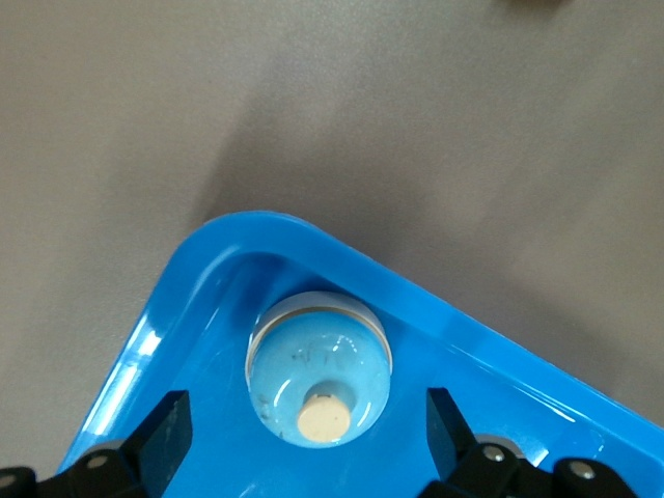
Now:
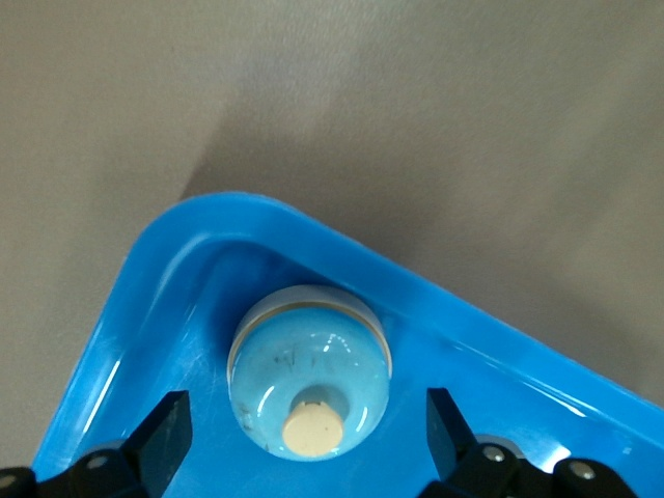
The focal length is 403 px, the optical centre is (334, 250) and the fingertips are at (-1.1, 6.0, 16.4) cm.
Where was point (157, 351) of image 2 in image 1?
[183, 348]
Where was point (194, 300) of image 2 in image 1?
[217, 302]
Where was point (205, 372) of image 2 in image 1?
[224, 367]
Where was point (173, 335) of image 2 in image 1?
[197, 334]
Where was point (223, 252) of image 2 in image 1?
[245, 260]
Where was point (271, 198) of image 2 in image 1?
[294, 216]
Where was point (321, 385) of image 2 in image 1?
[331, 380]
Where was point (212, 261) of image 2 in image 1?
[235, 269]
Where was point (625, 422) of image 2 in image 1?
[601, 423]
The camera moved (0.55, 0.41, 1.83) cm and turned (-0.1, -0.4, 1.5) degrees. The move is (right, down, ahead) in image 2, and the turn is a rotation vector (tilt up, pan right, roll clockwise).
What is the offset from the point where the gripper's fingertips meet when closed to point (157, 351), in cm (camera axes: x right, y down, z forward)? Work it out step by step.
Same point in image 1: (183, 348)
Lens distortion: small
Corrected for the turn = (183, 348) rotated by (0.1, 0.4, -1.5) degrees = (189, 351)
Parallax in x = 189 − 157 = 32 px
Pixels from centre = 189 − 334 = -145 px
Depth = (focal length × move right − pixels from centre × move ahead) / parallax = (403 × 0.55 − (-145) × 1.83) / 32 = (221.65 − (-265.35)) / 32 = 487 / 32 = 15.2 cm
Right of the camera = (x − centre x) × depth / focal length = (157 − 334) × 15.2 / 403 = -6.7 cm
Down from the camera = (y − centre y) × depth / focal length = (351 − 250) × 15.2 / 403 = 3.8 cm
Offset = (right, down, depth) − fingertips = (-6.7, 3.8, 15.2) − (-1.1, 6.0, 16.4) = (-5.6, -2.2, -1.2) cm
Would closing now pinch that exact spot? no
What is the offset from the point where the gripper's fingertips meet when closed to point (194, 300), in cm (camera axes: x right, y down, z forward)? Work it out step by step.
Same point in image 1: (217, 302)
Lens distortion: small
Corrected for the turn = (217, 302) rotated by (0.1, 0.4, -1.5) degrees = (221, 304)
Parallax in x = 221 − 194 = 27 px
Pixels from centre = 221 − 334 = -113 px
Depth = (focal length × move right − pixels from centre × move ahead) / parallax = (403 × 0.55 − (-113) × 1.83) / 27 = (221.65 − (-206.79)) / 27 = 428.44 / 27 = 15.9 cm
Right of the camera = (x − centre x) × depth / focal length = (194 − 334) × 15.9 / 403 = -5.5 cm
Down from the camera = (y − centre y) × depth / focal length = (300 − 250) × 15.9 / 403 = 2.0 cm
Offset = (right, down, depth) − fingertips = (-5.5, 2.0, 15.9) − (-1.1, 6.0, 16.4) = (-4.4, -4.0, -0.5) cm
Would closing now pinch that exact spot? no
